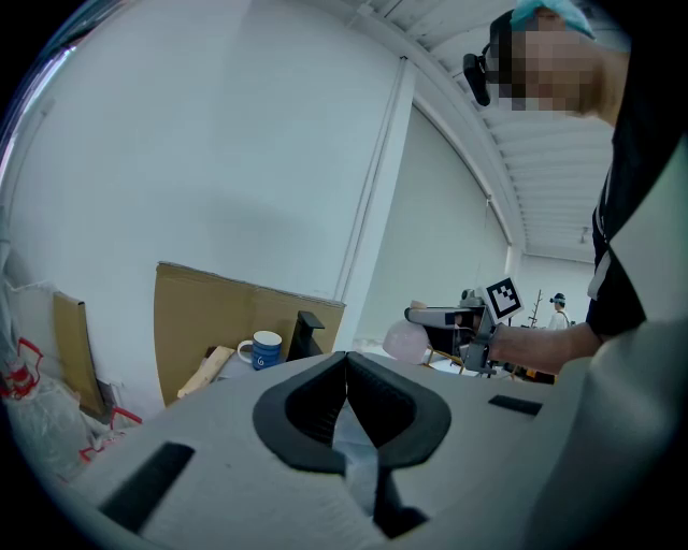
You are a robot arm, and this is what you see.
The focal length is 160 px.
From the lens, point <470, 342> is about 21.1 cm away.
As the crow flies, point <445, 205> to the mug at <264, 349> is 151.2 cm.
The black tap at <303, 333> and point <470, 342> sit about 37.2 cm from each other.
The range from the camera to point <281, 234> is 47.9 cm.
Of the mug at <264, 349> and point <389, 178>, the one in front from the camera's view is the mug at <264, 349>.
